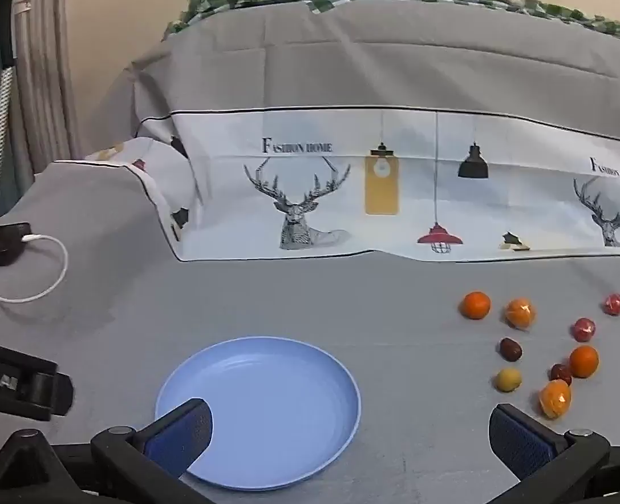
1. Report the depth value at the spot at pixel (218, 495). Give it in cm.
31.3 centimetres
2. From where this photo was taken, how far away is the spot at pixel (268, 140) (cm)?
76.7 centimetres
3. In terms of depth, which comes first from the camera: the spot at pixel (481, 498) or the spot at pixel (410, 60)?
The spot at pixel (481, 498)
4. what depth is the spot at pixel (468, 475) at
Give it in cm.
31.6 centimetres
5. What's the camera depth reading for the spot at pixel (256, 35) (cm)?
73.8 centimetres
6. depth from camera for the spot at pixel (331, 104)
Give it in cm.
74.3 centimetres
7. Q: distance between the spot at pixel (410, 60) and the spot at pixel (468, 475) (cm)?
66.0 centimetres
